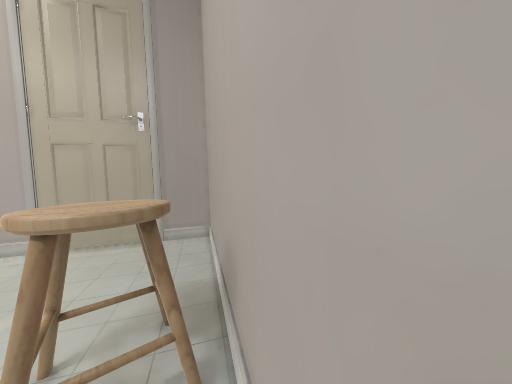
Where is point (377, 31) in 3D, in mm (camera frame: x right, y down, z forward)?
(55, -73, 89)

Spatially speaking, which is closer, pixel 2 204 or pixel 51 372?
pixel 51 372

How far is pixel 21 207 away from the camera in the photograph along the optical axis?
142.8 centimetres

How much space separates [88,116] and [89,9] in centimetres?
79.8

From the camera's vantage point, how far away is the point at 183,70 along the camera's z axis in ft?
5.513

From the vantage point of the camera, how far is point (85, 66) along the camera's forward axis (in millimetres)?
1493

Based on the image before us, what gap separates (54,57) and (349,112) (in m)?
2.241

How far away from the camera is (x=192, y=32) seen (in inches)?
66.35

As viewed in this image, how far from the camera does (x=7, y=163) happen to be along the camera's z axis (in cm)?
139.5

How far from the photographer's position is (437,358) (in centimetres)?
7.1

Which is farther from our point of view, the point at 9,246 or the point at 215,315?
the point at 9,246

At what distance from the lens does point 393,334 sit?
0.088 m

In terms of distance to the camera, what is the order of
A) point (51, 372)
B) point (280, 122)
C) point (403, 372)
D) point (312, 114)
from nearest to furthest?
point (403, 372) < point (312, 114) < point (280, 122) < point (51, 372)

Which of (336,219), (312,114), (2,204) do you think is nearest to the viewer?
(336,219)

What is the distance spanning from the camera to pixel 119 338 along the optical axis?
0.635m

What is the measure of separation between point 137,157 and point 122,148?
0.129m

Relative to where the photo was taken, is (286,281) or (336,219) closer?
(336,219)

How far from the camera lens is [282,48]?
0.184m

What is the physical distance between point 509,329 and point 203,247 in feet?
5.113

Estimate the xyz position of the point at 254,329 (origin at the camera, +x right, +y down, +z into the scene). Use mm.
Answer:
(-3, 240, 342)

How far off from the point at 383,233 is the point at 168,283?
0.463 meters

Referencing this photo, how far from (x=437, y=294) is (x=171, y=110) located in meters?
1.925

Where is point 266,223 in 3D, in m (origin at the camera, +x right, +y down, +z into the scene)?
(0.014, 0.041, 0.253)
